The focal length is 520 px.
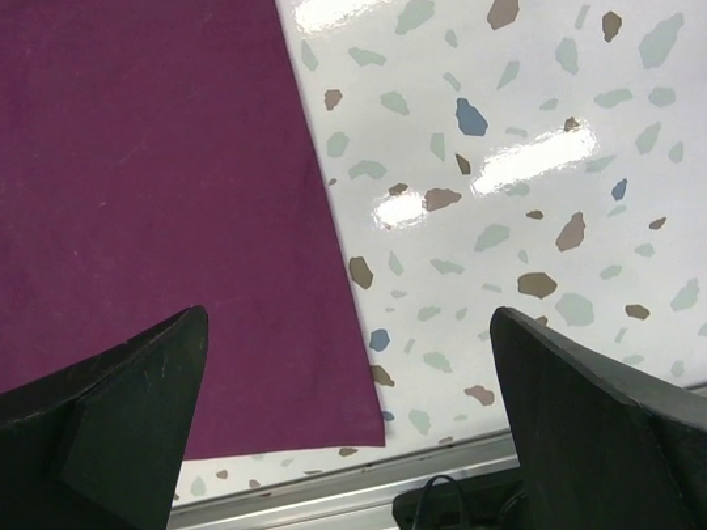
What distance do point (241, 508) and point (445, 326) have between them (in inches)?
8.56

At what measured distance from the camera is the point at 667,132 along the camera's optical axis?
24.8 cm

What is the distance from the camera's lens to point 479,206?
0.898 feet

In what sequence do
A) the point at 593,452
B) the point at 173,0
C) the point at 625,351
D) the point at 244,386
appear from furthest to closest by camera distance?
the point at 244,386
the point at 625,351
the point at 173,0
the point at 593,452

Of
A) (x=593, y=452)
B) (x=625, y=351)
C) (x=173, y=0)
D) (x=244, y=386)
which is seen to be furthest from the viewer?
(x=244, y=386)

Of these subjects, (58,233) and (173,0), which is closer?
(173,0)

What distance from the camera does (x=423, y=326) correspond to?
30.7 centimetres

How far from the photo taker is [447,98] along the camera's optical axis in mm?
255

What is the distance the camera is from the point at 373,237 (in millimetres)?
288

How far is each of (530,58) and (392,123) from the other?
0.07 metres

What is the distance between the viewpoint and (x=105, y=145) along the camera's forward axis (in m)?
0.28

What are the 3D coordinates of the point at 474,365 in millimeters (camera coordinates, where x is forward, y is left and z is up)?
(313, -73, -61)

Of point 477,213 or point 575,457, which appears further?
point 477,213

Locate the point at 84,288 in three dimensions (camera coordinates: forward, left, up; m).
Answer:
(0.325, 0.170, -0.015)

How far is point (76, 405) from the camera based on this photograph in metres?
0.08

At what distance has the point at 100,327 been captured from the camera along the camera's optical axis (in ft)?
1.10

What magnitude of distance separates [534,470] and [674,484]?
53 mm

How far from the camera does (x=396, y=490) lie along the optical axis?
1.174ft

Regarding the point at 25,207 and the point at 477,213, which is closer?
the point at 477,213

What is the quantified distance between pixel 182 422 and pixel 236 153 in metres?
0.18

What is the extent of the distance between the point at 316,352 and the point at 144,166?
0.15m

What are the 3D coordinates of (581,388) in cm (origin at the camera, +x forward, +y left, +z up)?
(9.1, -4.0, -2.2)

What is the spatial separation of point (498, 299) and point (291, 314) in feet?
0.40
